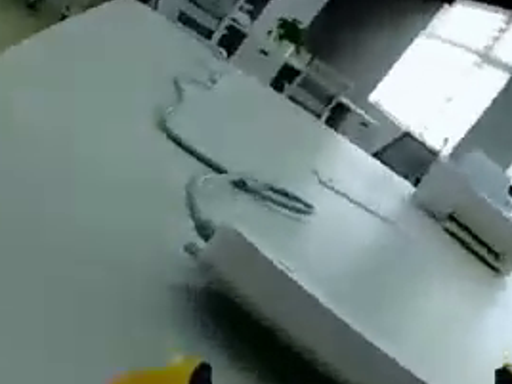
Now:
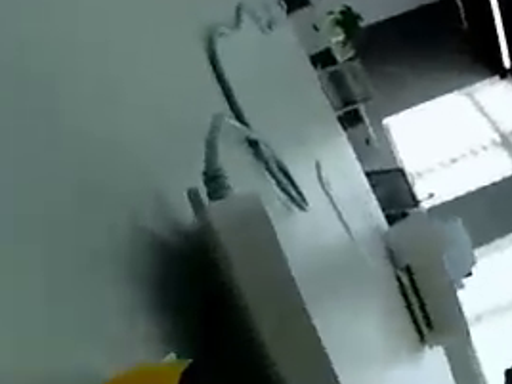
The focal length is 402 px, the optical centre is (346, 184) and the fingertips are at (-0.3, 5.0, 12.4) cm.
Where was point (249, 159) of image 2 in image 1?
[239, 197]
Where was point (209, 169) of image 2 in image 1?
[197, 224]
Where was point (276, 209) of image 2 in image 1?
[278, 228]
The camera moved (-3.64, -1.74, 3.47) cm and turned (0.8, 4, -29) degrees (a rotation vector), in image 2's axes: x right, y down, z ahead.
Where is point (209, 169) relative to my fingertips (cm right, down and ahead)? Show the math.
Same point in image 1: (197, 224)
Lens distortion: too large to triangulate
Depth by eye ≈ 17.4 cm
Right of the camera ≈ -6.2 cm
Down from the camera ≈ -0.7 cm
From the fingertips = (right, down, depth) - fingertips = (-6.2, -0.7, 17.4) - (-0.3, 5.0, 12.4) = (-5.9, -5.7, 5.0) cm
Would the fingertips close on that exact spot? no
